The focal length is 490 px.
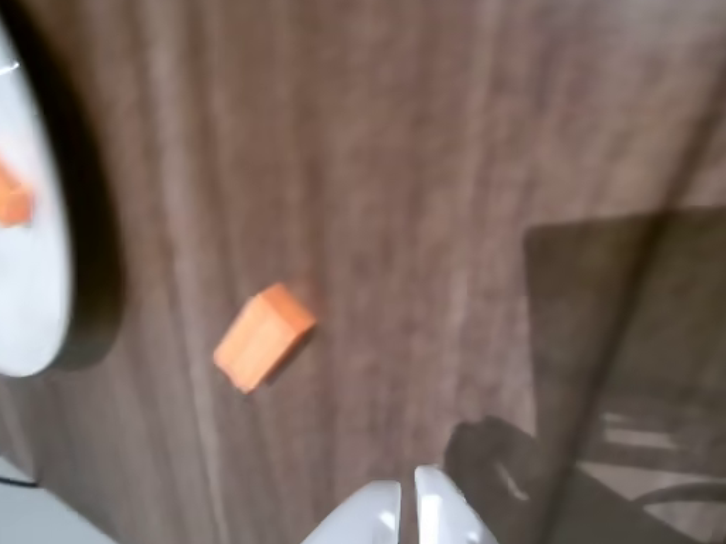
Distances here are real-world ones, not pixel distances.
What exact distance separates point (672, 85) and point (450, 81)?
4.1 centimetres

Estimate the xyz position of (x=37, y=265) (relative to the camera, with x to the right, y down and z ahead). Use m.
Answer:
(-0.136, -0.003, 0.205)

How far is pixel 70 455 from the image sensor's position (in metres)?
0.295

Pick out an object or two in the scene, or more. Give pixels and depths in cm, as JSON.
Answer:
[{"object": "plate", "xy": [13, 288], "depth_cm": 22.9}]

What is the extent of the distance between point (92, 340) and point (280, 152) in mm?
155

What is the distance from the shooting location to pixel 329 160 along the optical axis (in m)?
0.129

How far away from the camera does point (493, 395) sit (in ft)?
0.410

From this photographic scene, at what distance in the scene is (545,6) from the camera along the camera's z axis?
0.311 feet

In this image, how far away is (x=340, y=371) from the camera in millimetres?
151

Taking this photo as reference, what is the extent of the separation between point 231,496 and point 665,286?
0.189m

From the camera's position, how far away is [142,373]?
0.706 feet

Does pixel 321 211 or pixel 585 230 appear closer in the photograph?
pixel 585 230

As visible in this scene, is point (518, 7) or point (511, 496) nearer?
point (518, 7)

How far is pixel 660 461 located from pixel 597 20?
91 millimetres

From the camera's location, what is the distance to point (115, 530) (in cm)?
29.8

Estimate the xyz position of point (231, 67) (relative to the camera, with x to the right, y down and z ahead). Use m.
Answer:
(-0.036, -0.055, 0.136)

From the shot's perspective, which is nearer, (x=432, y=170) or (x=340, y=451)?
(x=432, y=170)

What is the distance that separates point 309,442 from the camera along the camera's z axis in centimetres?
17.0
